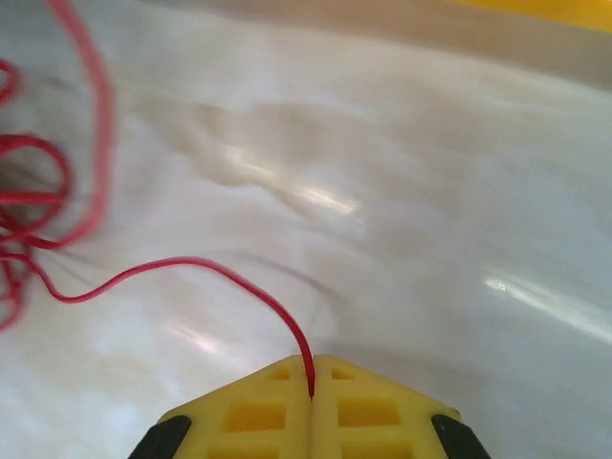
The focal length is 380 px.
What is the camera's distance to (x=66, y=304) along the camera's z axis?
0.402 ft

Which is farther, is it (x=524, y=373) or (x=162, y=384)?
(x=162, y=384)

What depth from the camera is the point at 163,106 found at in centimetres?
11.0

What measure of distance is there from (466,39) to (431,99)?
0.051 ft

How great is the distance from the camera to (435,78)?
90mm

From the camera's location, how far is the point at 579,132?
3.27 inches

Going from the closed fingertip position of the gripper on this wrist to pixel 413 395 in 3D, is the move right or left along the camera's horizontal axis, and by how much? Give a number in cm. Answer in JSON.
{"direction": "right", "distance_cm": 1.9}

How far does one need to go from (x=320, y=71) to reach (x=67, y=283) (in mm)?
104

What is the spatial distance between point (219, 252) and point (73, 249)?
0.053 meters

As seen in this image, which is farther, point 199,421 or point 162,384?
point 162,384

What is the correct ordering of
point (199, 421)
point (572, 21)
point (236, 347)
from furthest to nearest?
point (236, 347), point (572, 21), point (199, 421)

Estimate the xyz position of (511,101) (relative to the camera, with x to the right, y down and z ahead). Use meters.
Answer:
(0.047, -0.030, 0.086)

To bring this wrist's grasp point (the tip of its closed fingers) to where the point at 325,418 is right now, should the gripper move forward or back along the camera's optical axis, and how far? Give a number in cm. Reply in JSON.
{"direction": "back", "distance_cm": 3.1}

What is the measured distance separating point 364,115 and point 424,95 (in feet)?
0.049

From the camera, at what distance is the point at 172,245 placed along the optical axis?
0.111 meters

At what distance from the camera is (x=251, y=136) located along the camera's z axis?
0.103 meters

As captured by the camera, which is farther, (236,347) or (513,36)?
(236,347)

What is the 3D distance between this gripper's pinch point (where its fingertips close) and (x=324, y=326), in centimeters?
1.3

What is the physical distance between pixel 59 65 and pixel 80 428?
11.9 centimetres

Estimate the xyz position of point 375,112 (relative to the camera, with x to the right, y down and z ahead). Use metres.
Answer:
(0.017, -0.030, 0.094)

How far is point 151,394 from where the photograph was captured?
115 millimetres

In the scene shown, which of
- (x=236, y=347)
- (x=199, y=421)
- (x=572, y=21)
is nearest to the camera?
(x=199, y=421)

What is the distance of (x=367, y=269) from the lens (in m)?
0.097

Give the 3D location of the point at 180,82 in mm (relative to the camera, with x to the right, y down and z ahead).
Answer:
(-36, -44, 108)

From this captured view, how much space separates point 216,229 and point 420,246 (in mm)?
56

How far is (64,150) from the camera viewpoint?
0.394ft

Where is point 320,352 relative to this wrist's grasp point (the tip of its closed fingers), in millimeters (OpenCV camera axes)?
(3, -3, 7)
